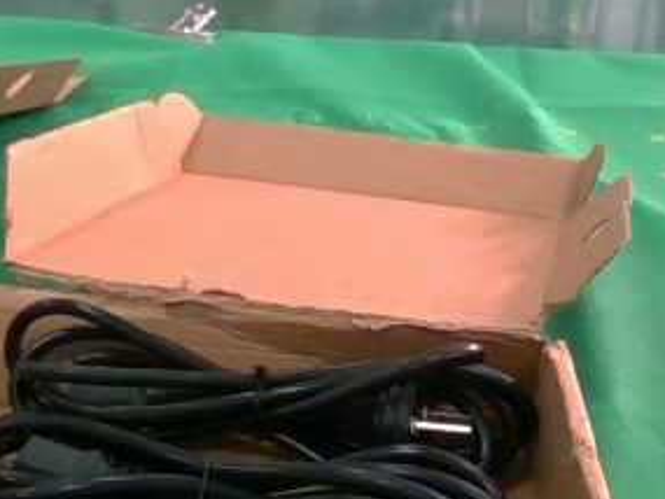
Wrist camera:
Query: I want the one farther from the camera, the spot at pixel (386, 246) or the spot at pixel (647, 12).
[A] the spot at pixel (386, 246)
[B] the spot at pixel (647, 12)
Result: B
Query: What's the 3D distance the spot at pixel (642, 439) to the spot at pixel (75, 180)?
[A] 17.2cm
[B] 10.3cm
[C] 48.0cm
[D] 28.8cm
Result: D
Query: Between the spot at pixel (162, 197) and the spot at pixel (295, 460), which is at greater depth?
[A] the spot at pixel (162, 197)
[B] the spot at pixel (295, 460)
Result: A
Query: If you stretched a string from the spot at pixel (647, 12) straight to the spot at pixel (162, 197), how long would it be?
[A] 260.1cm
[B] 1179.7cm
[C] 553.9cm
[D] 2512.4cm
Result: A
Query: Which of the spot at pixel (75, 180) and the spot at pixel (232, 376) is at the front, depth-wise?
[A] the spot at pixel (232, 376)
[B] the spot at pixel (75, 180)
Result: A
